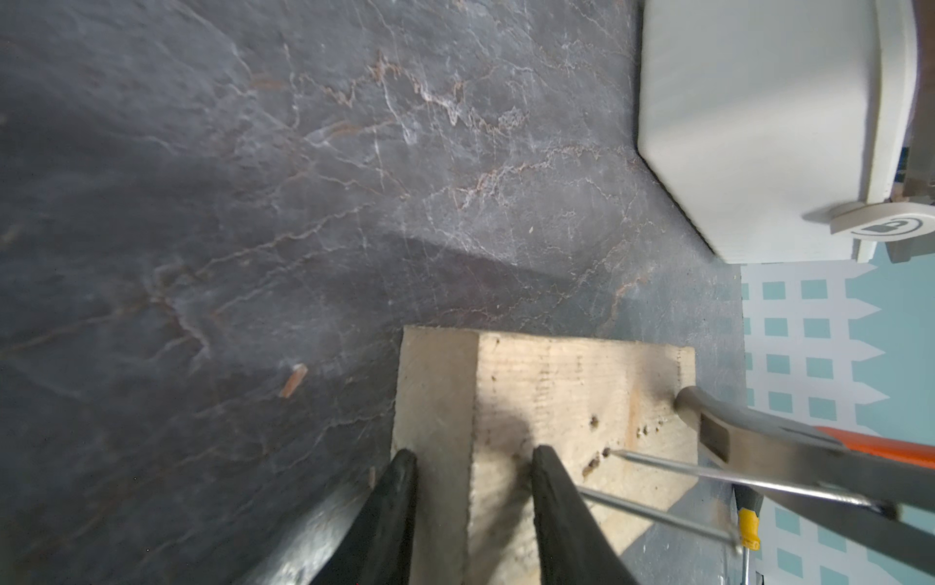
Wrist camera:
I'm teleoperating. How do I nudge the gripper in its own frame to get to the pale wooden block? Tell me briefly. 0.6 cm to the right, 2.4 cm up and 0.3 cm forward in the hand's frame.
